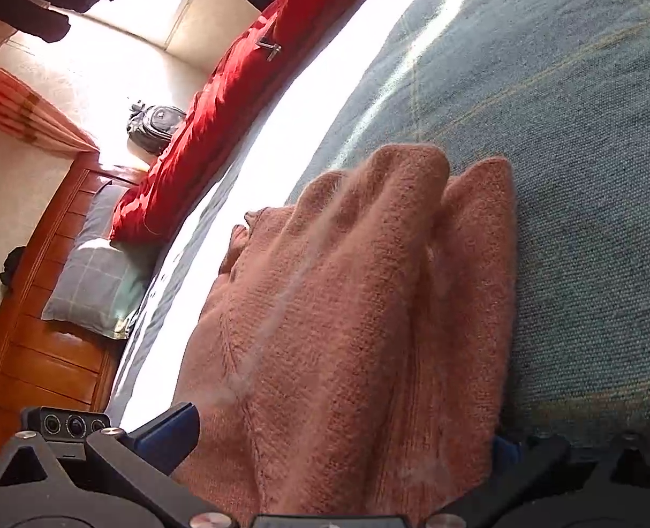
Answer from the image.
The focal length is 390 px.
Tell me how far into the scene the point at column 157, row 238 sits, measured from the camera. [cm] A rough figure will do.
Close to 131 cm.
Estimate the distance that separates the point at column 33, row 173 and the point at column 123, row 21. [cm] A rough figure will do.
Close to 142 cm.
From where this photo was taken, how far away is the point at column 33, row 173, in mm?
It's roughly 1488 mm from the lens.
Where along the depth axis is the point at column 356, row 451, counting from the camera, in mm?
90 mm, roughly.
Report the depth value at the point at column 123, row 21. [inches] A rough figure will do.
84 in or so.
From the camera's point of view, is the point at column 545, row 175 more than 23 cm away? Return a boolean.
False
